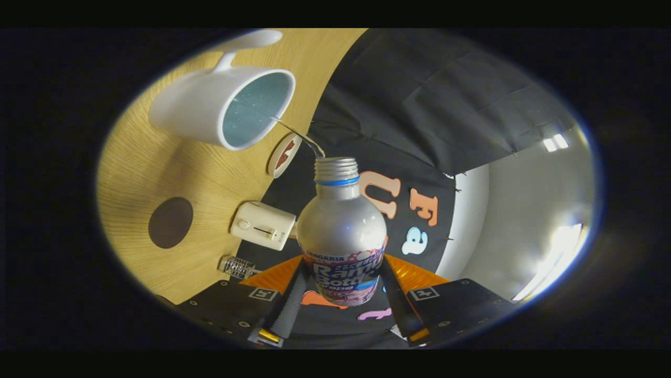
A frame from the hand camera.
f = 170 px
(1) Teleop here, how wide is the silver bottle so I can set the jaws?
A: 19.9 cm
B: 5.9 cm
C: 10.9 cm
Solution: B
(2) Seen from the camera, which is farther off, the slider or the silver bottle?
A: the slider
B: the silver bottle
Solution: A
